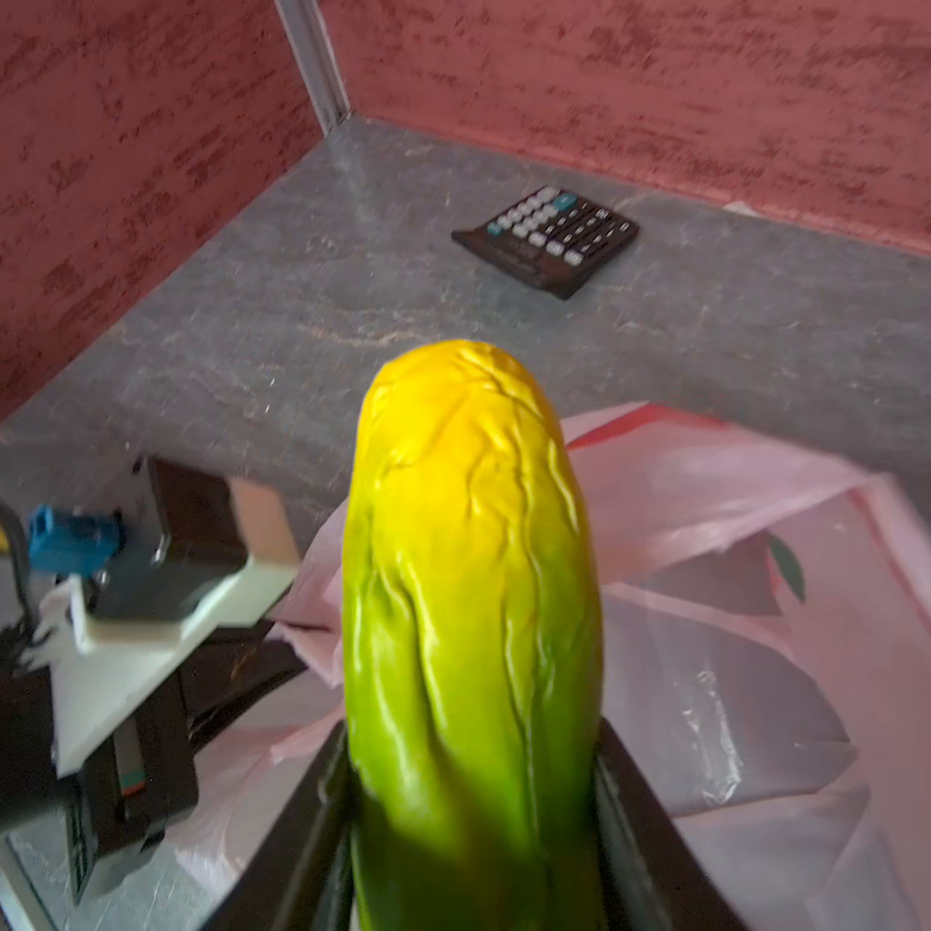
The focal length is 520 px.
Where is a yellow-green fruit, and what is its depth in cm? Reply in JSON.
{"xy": [468, 570], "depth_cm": 7.9}
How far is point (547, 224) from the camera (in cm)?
50.3
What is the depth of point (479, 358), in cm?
10.0
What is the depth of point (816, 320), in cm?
41.9
